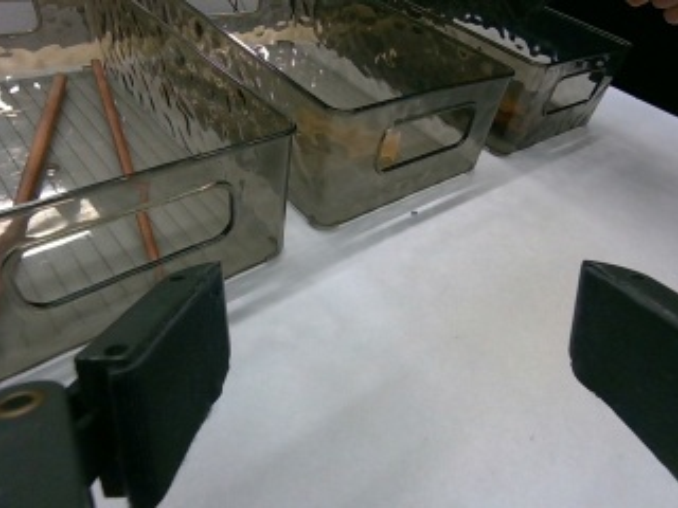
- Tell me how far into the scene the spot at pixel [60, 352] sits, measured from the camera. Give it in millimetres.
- 189 millimetres.
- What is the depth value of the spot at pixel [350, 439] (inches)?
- 7.1 inches.
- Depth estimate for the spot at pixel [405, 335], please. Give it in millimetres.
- 222 millimetres.
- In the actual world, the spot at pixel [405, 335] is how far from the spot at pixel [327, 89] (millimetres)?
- 270 millimetres.
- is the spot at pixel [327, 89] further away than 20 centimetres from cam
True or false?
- True.
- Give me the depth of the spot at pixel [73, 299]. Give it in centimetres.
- 17.5 centimetres.
